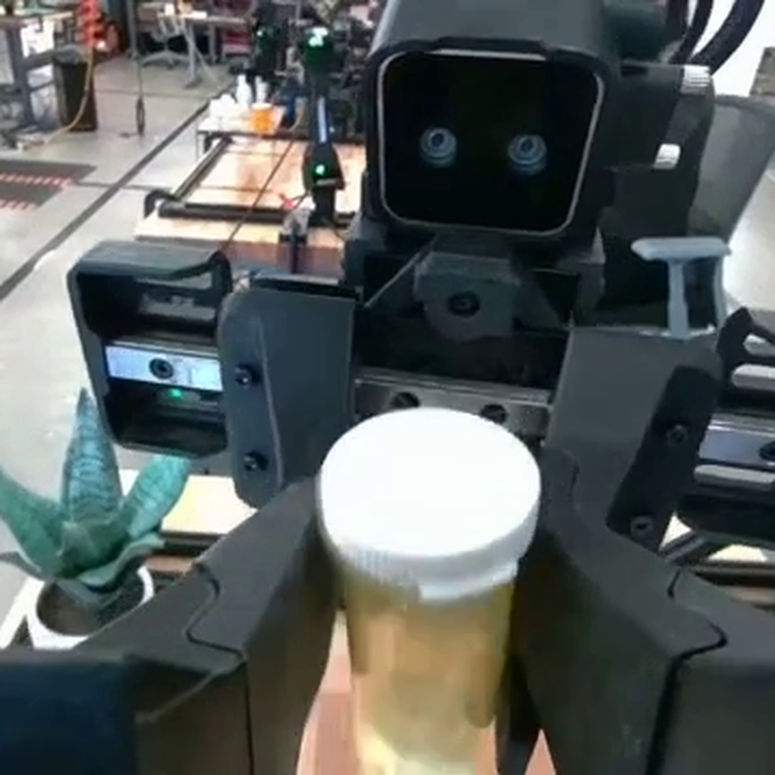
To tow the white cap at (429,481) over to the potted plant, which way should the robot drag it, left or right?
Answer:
left
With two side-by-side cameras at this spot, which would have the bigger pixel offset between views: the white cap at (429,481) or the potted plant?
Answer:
the white cap
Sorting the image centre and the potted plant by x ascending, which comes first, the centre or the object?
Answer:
the object
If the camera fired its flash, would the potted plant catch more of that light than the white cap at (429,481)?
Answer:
no
